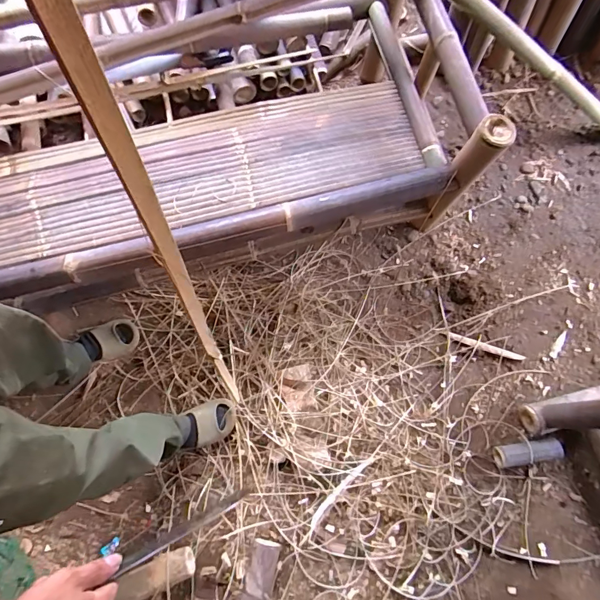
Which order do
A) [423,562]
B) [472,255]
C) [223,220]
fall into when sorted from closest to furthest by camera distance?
1. [223,220]
2. [423,562]
3. [472,255]

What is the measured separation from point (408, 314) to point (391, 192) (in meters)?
0.425

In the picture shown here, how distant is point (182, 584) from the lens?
41.24 inches

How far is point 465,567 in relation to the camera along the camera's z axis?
3.494 ft

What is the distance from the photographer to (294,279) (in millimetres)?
1253

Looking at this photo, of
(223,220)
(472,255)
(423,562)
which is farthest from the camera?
(472,255)

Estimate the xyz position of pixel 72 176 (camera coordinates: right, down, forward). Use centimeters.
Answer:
(-57.0, -31.1, 98.6)

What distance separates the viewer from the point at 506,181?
137.1 centimetres

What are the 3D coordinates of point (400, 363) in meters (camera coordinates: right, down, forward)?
(0.309, 0.195, 1.207)

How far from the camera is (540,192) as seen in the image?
136.5cm

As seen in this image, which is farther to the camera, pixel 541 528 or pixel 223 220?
pixel 541 528

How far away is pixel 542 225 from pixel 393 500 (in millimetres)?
1021

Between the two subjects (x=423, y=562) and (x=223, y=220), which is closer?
(x=223, y=220)

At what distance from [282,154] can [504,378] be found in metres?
0.934

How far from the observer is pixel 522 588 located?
41.35 inches

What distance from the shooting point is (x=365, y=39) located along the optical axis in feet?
4.615

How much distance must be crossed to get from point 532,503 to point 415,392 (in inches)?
17.22

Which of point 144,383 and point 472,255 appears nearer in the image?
point 144,383

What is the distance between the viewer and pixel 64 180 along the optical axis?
3.224ft

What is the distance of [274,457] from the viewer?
43.70 inches

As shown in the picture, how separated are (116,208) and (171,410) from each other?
1.923 ft

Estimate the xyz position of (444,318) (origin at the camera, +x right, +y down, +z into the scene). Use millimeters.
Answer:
(458, 60, 1248)

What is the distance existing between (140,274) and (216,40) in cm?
67.9
